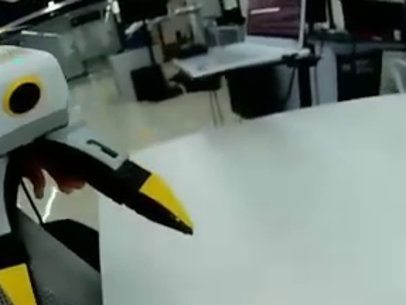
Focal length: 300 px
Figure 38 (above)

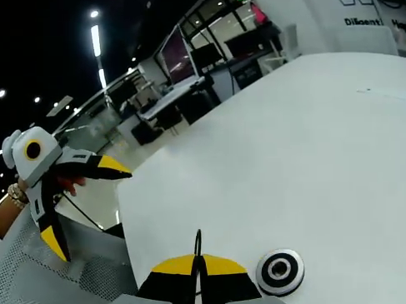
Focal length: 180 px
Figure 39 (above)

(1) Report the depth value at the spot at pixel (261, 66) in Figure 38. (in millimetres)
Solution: 607 millimeters
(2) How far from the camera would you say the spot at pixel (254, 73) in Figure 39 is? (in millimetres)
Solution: 1962 millimeters
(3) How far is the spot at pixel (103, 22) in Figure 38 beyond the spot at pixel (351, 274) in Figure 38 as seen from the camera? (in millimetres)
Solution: 4382 millimeters
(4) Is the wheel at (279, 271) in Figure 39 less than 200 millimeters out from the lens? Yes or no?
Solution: yes
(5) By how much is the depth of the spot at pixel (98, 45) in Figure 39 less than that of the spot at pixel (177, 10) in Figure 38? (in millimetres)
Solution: 1364 millimeters
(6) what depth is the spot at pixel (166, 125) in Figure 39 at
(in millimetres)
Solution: 3505 millimeters
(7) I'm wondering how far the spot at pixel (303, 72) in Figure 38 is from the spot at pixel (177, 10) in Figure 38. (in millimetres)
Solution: 3478 millimeters
